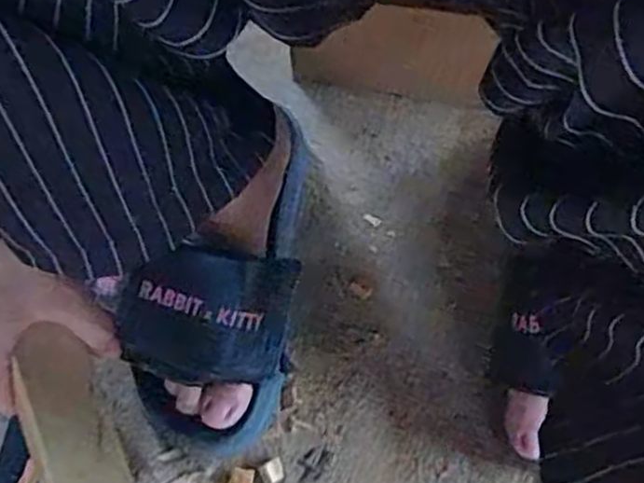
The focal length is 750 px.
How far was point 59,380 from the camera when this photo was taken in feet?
1.223

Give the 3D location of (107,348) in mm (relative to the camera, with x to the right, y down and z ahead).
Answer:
(-113, 57, 398)

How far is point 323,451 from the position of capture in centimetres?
50.4

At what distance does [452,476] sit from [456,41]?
1.101ft

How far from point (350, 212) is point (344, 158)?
0.046m

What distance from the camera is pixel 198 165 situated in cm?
32.5

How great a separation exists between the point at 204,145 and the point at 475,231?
286 mm

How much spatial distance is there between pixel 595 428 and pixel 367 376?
0.912ft

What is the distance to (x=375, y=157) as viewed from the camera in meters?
0.584

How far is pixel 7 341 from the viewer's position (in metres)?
0.355

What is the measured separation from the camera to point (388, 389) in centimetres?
51.9

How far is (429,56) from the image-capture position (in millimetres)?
603

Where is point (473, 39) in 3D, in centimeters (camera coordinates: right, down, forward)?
(12.4, -16.3, 60.1)

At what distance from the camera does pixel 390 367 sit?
52.4 centimetres

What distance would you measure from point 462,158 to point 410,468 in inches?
9.33

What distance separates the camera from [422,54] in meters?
0.602

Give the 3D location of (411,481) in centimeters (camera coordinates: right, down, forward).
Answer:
(6.0, 16.0, 49.7)
